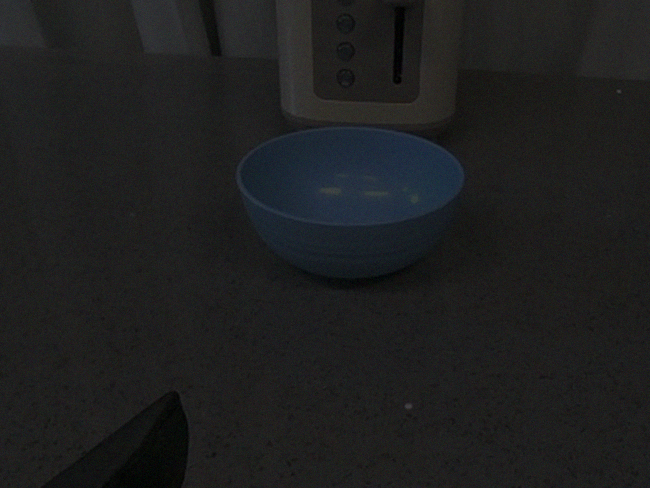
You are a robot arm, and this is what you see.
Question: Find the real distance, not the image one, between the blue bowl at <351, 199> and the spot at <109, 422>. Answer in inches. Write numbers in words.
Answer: nine inches

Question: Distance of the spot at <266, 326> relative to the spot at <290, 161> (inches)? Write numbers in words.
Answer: five inches

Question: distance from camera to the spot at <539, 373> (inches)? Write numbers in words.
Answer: thirteen inches

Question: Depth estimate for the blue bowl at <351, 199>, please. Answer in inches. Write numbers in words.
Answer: eighteen inches

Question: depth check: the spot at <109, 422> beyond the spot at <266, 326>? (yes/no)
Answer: no

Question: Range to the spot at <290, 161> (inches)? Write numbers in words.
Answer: eighteen inches

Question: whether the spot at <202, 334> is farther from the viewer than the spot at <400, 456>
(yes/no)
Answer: yes

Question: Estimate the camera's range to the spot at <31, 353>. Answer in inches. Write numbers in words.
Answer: fourteen inches

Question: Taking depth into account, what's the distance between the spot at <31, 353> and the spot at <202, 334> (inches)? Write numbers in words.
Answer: three inches

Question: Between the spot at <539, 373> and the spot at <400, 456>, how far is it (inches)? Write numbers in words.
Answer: four inches

